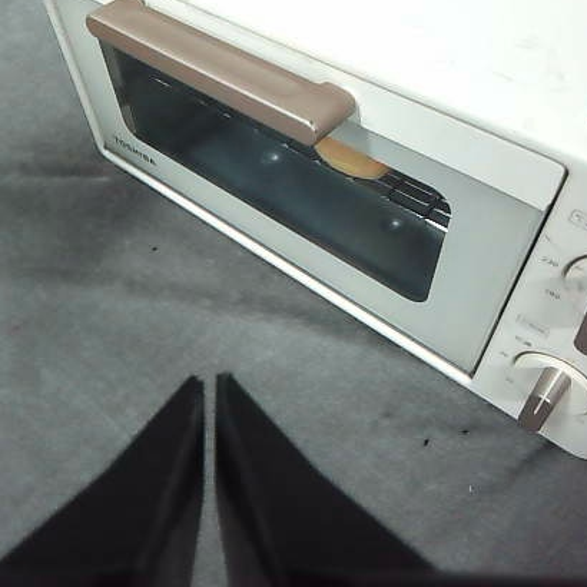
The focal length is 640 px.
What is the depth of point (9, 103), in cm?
58.3
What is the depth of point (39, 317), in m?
0.44
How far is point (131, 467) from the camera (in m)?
0.09
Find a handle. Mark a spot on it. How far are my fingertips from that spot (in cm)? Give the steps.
Where the fingertips would meet: pixel (211, 396), depth ≈ 12.3 cm
Handle: pixel (301, 108), depth ≈ 24.9 cm
Forward = object depth - fingertip depth = 24.9 - 12.3 = 12.6 cm
Right of the fingertips ≈ 3.6 cm
Down from the fingertips ≈ -8.1 cm
Straight-line distance = sqrt(forward^2 + right^2 + down^2) = sqrt(12.6^2 + 3.6^2 + (-8.1)^2) = 15.4 cm
